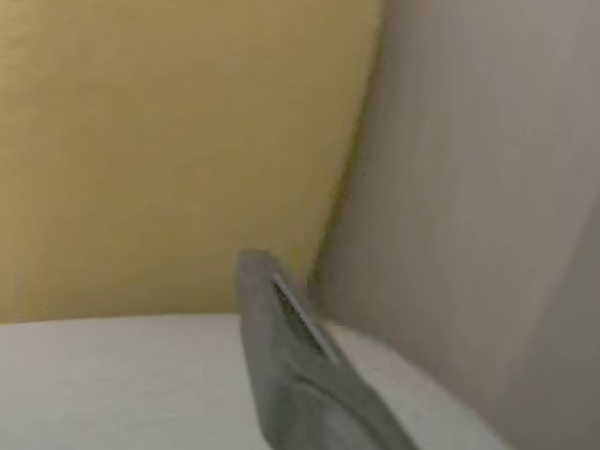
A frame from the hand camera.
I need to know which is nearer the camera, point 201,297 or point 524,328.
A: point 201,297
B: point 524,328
B
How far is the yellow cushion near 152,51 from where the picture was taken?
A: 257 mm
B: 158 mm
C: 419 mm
C
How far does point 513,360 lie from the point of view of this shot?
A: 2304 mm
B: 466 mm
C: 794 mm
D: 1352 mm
B
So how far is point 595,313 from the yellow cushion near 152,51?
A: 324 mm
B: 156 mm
A
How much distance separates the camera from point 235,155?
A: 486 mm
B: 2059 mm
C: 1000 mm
A
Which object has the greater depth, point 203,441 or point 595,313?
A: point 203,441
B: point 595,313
B
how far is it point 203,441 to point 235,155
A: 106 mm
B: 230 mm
B
